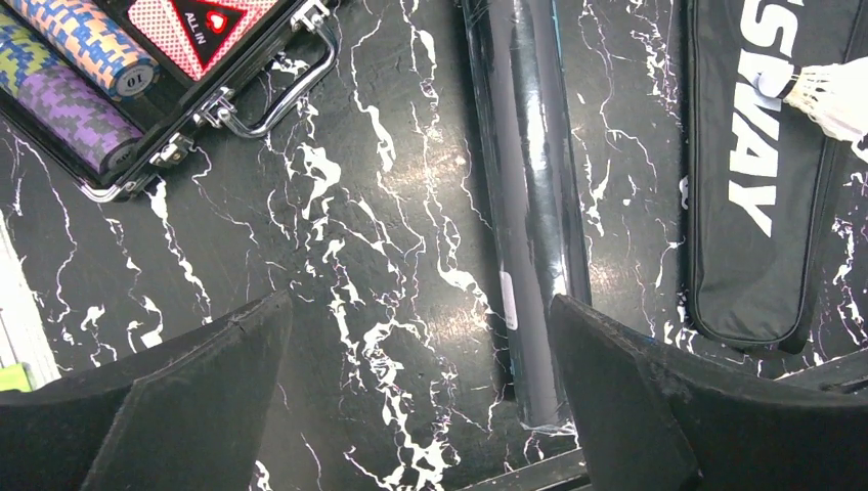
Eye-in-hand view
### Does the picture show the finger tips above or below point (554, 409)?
above

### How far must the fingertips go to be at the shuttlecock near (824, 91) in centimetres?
approx. 40.2 cm

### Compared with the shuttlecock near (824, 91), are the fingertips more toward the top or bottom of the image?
bottom

